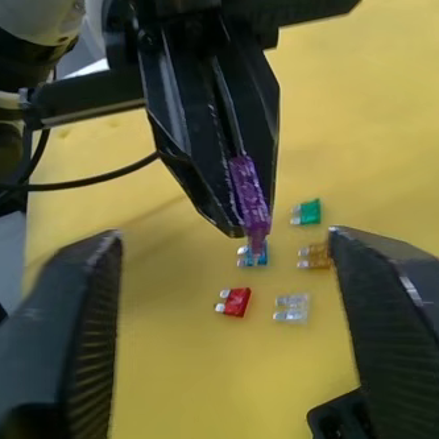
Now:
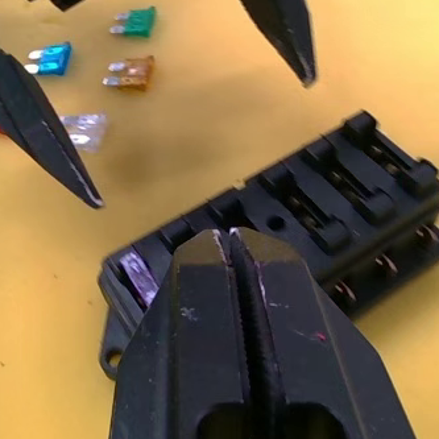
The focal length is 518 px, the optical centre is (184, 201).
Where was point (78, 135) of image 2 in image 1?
[292, 313]
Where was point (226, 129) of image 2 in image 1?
hidden
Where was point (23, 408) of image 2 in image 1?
out of view
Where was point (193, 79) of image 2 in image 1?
hidden
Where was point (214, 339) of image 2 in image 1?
on the gripper
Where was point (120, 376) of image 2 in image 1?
on the gripper
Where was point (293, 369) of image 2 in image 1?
on the gripper
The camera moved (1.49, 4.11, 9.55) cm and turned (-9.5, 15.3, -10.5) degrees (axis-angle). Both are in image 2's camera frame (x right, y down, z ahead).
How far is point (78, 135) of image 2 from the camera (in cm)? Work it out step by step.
In image 1: (292, 313)
Lens distortion: small
Corrected for the turn = (292, 313) rotated by (9.5, -15.3, 10.5) degrees = (138, 229)
Parallax in y = 229 - 135 = 94 px
Pixels from centre = 229 - 201 = 28 px
Depth = (focal length * move down - pixels from centre * move ahead) / parallax = (518 * 4.11 - 28 * 9.55) / 94 = (2128.98 - 267.4) / 94 = 1861.58 / 94 = 19.8 cm
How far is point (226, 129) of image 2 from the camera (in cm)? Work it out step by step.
In image 1: hidden, so can't triangulate
Estimated depth ≈ 19.3 cm
